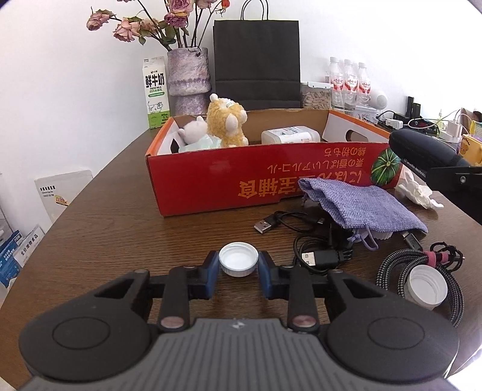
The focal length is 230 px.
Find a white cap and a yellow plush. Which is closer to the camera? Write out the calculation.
White cap: at (238, 262), depth ≈ 15.4 cm
Yellow plush: at (227, 123), depth ≈ 30.3 cm
Compare the depths: 15.4 < 30.3
Closer: white cap
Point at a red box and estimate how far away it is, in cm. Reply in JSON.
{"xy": [271, 177], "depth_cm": 23.2}
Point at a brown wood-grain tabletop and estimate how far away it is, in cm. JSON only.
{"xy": [120, 228], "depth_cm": 22.7}
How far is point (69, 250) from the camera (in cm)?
19.2
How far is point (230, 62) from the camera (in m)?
0.567
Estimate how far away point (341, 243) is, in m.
0.173
